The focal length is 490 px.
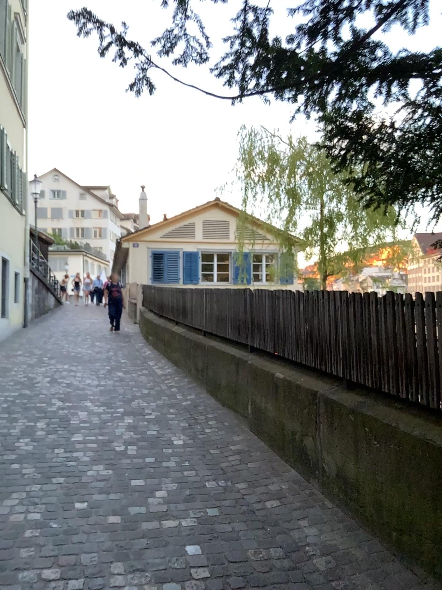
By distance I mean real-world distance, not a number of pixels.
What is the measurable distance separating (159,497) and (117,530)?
0.46 meters

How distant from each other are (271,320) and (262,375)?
0.51 m

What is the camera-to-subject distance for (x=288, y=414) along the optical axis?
153 inches

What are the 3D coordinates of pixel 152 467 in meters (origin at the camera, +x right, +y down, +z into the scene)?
(-0.51, 1.34, 3.67)

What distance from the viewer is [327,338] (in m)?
3.52

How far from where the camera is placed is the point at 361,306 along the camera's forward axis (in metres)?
3.09

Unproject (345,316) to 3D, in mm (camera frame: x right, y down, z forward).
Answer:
(831, 180, 3268)

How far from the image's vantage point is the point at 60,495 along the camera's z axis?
3.16 m

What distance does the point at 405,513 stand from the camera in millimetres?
2467

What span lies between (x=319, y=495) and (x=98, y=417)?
8.04ft

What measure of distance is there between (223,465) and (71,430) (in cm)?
150

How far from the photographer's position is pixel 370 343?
9.77 ft

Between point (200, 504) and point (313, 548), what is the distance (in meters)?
0.78

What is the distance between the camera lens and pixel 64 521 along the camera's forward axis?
112 inches

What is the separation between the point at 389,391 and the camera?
2.81 m

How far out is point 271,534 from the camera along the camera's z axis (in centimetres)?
280

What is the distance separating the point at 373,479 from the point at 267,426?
5.27 ft

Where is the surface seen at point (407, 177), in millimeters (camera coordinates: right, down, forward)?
(899, -533, 2363)
